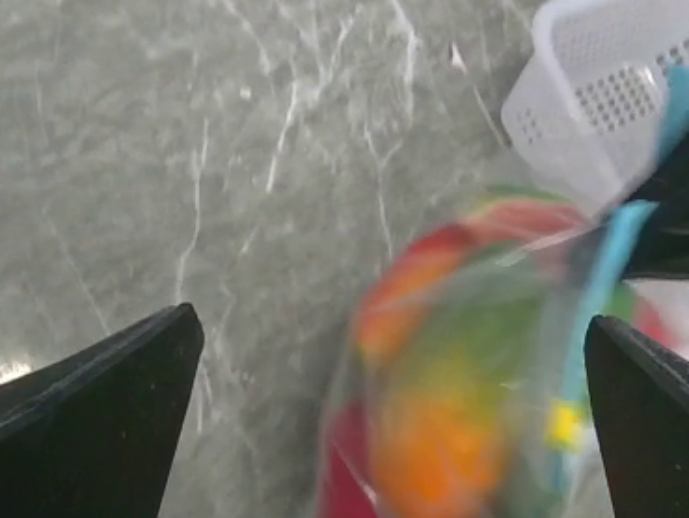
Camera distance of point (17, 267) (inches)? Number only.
15.5

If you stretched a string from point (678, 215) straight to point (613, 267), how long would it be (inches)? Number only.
1.1

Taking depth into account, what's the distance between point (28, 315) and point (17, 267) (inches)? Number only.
1.0

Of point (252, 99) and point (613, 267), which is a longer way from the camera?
point (252, 99)

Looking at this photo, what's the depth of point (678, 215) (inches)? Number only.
9.2

